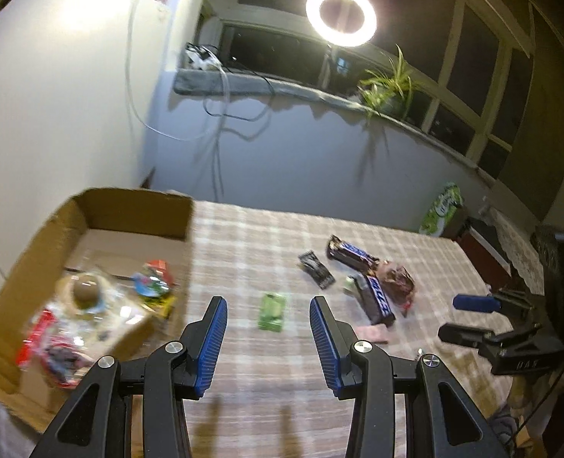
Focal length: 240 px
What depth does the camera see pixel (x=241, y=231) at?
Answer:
Approximately 32.1cm.
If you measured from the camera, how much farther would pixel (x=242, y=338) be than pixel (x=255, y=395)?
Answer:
Approximately 4.3cm.
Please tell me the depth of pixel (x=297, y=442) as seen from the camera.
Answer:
Approximately 12.9cm.
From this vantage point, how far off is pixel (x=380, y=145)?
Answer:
Approximately 74.2cm.
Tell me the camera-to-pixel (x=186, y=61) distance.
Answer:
Approximately 61.3cm.
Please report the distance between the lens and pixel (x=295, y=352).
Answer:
Approximately 20.2cm.
